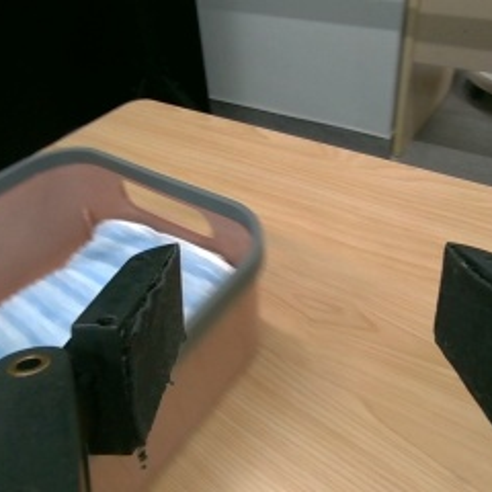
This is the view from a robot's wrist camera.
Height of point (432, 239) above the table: 0.0 cm.
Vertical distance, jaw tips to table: 15.4 cm.
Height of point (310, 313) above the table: 0.0 cm.
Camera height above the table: 23.5 cm.
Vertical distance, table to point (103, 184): 6.5 cm.
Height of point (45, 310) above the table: 2.6 cm.
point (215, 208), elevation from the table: 8.3 cm.
